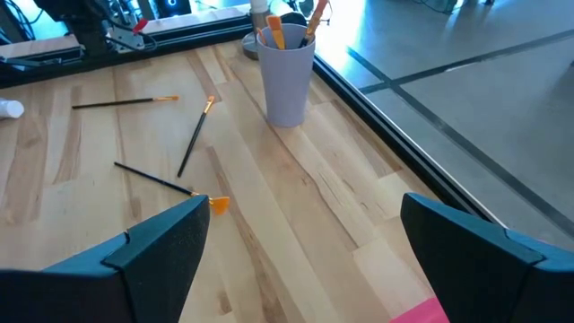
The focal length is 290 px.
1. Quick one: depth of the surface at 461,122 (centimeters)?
173.6
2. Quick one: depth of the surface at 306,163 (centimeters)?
39.8
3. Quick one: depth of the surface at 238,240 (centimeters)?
32.2
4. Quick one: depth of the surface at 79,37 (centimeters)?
52.4
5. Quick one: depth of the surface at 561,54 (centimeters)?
225.4
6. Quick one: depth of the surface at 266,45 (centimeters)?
39.1
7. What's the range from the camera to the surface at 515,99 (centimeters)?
188.2
